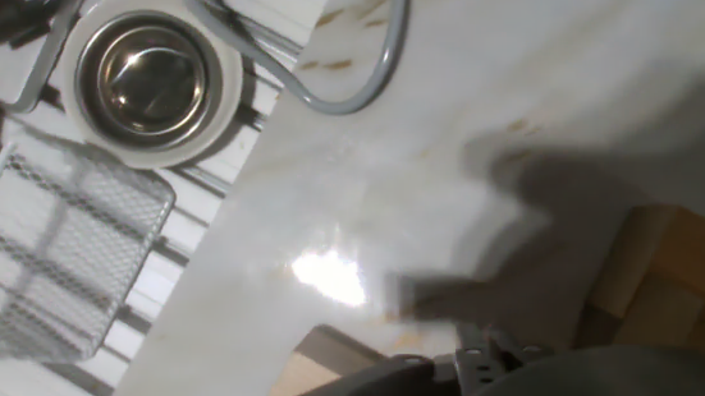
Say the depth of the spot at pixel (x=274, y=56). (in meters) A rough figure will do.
0.34 m.

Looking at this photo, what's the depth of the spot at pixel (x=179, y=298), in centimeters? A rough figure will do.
34 cm.

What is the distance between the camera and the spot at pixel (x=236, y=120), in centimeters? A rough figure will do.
34 cm.

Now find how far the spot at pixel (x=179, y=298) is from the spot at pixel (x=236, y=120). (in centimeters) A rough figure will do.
11 cm.

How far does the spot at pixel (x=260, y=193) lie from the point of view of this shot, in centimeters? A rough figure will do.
34 cm.

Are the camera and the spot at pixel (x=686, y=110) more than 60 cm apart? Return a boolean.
False

